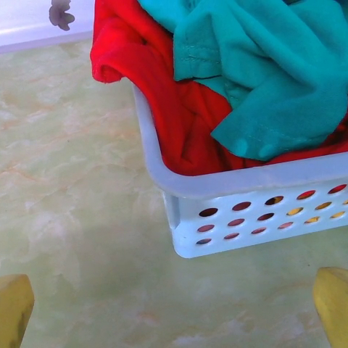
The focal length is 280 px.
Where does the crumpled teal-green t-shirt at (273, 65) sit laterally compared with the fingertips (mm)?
About 48 millimeters right.
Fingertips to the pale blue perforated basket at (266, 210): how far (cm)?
6.0 centimeters away.
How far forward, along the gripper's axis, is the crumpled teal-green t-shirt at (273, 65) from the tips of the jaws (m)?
Estimated 0.069 meters.
